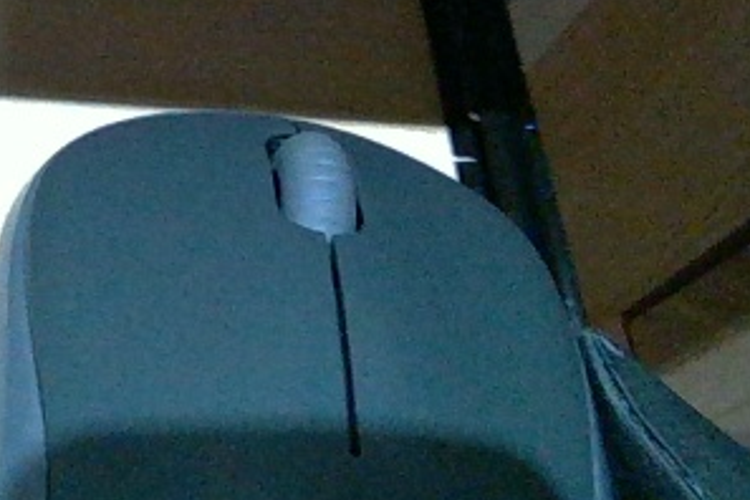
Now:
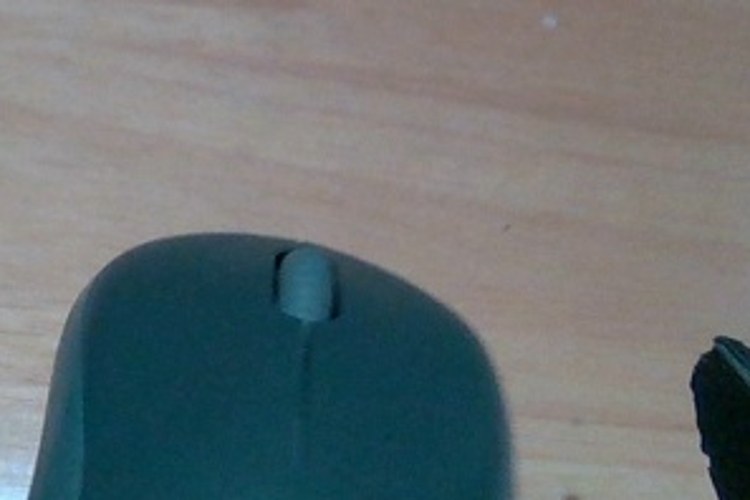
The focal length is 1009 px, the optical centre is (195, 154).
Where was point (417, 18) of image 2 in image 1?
out of view
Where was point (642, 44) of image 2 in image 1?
out of view
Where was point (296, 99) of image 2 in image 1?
out of view
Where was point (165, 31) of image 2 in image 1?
out of view
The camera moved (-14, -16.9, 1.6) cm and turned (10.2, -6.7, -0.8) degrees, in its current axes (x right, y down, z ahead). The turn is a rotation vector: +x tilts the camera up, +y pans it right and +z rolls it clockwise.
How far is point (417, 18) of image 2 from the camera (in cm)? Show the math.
Same point in image 1: out of view, so can't triangulate
Depth by eye: about 21.5 cm
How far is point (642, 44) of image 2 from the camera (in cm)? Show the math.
Same point in image 1: out of view, so can't triangulate
Depth by eye: about 21.8 cm
